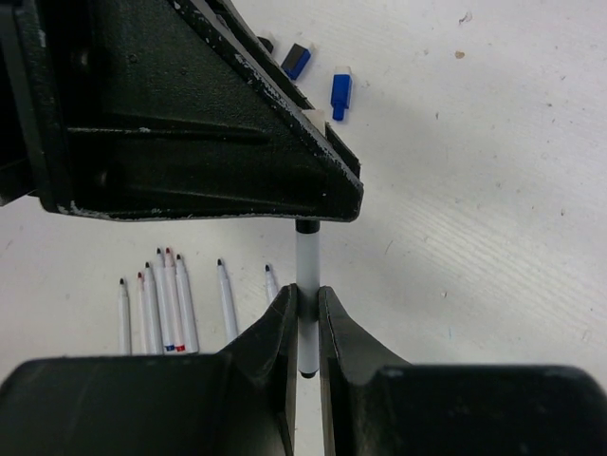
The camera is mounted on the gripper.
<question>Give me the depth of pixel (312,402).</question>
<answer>28.3 cm</answer>
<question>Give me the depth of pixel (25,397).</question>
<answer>3.2 cm</answer>
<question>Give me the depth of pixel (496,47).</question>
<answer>26.3 cm</answer>
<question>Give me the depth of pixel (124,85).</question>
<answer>9.6 cm</answer>
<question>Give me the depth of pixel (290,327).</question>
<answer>10.7 cm</answer>
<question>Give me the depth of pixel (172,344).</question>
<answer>31.2 cm</answer>
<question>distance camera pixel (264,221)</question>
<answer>30.4 cm</answer>
